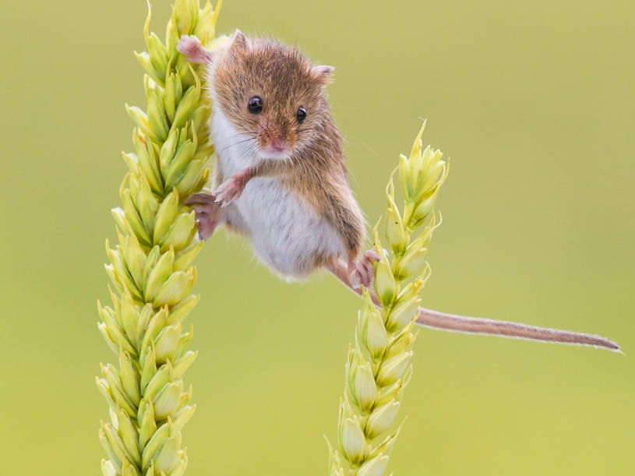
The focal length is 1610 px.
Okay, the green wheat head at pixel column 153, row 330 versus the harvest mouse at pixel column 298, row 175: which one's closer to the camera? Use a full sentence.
Of the green wheat head at pixel column 153, row 330 and the harvest mouse at pixel column 298, row 175, the shallower in depth is the green wheat head.
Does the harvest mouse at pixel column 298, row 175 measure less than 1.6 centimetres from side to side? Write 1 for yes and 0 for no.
0
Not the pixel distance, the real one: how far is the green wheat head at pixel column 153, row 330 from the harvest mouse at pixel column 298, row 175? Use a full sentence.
In the real scene, the green wheat head at pixel column 153, row 330 and the harvest mouse at pixel column 298, row 175 are separated by 8.4 centimetres, point to point.
